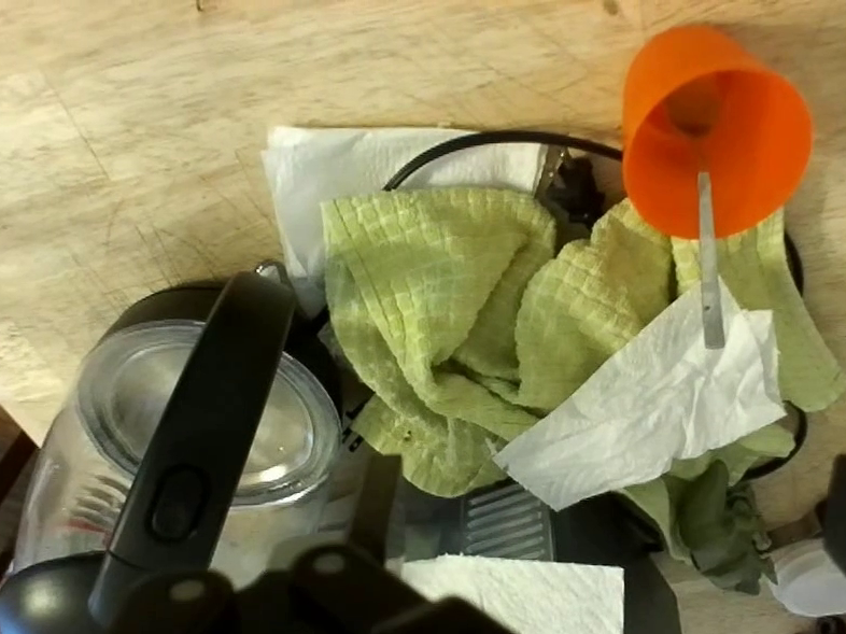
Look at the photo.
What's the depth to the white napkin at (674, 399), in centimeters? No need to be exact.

43 cm

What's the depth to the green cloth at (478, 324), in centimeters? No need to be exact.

44 cm

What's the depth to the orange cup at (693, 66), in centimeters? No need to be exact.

32 cm

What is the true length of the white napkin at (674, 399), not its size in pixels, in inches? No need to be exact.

6 in

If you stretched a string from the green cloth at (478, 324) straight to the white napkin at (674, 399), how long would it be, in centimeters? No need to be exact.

11 cm

